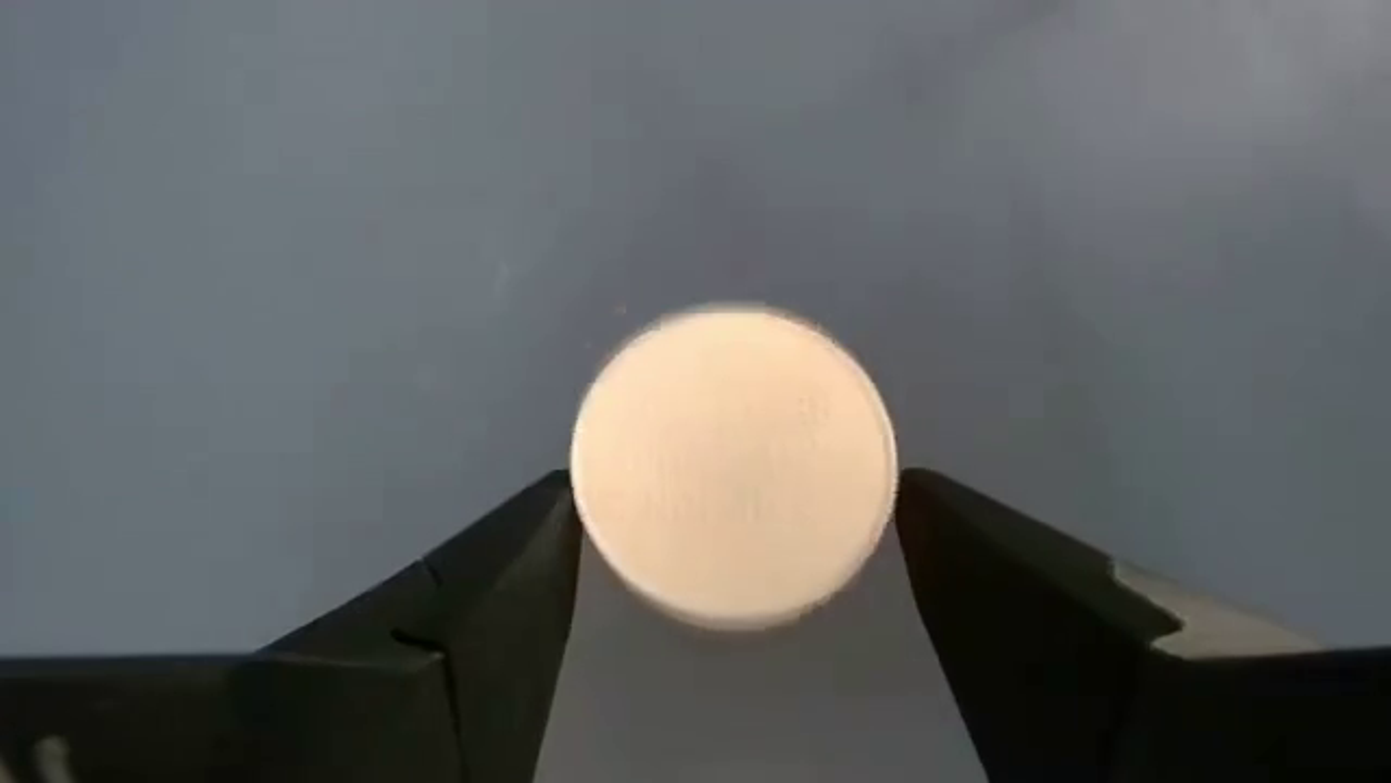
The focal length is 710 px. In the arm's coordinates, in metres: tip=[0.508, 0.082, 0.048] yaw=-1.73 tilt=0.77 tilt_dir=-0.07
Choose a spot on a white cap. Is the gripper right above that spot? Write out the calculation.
White cap: pixel (735, 464)
Spot straight below the gripper: (760, 511)
Gap right in the image: about -0.004 m
Gap up in the image: about 0.003 m
Image right, in the arm's axes = (cos(yaw), sin(yaw)) = (cos(-1.73), sin(-1.73)) = (-0.159, -0.987)
Image up, in the arm's axes = (-sin(yaw), cos(yaw)) = (0.987, -0.159)
Move = gap right * image right + gap up * image up = -0.004 * (-0.159, -0.987) + 0.003 * (0.987, -0.159) = (0.004, 0.003) m
Target = tip + move = (0.508, 0.082) + (0.004, 0.003) = (0.512, 0.085) m
Length of the move = sqrt(0.004^2 + 0.003^2) = 0.005 m
Lined up (within 0.02 m)? 0.005 < 0.02, so yes
